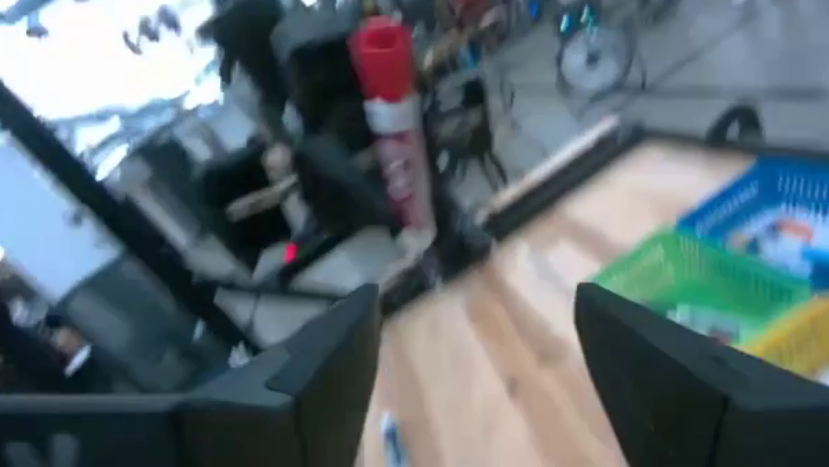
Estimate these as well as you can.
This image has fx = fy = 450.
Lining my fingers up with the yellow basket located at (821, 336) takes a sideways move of 24 centimetres right.
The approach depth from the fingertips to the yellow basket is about 15 centimetres.
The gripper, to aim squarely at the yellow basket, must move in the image down.
